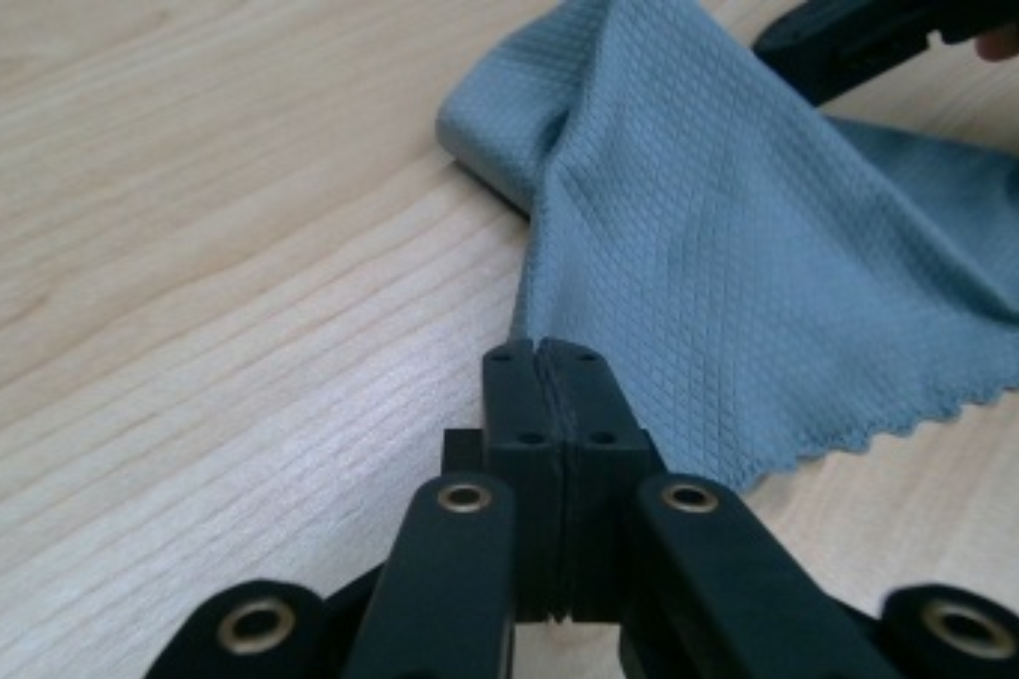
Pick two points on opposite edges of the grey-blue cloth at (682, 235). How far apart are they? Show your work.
Real size ~ 15.9 cm
Edges: (438, 117), (1001, 390)
Size in pixels = sqrt((1001 - 438)**2 + (390 - 117)**2) = 626 px
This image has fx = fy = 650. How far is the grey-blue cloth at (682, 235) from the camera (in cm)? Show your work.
Depth = focal length * real size / size in pixels = 650 * 15.9 / 626 = 16.5 cm
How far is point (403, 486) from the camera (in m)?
0.129
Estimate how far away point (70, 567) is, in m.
0.114
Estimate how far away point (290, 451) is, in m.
0.131
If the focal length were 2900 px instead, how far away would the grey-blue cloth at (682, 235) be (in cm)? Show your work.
Depth = focal length * real size / size in pixels = 2900 * 15.9 / 626 = 73.7 cm
